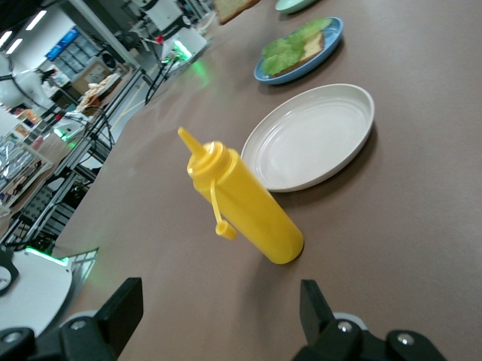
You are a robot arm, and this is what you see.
what's the forward distance to the yellow bottle @ (221,177) from the fingertips along the gripper's pointing direction
Report lengths in meters.
roughly 0.067 meters
With depth held fixed, what translation aligns the gripper with the yellow bottle @ (221,177)? Report lengths in meters.
0.005 meters left and 0.056 meters up
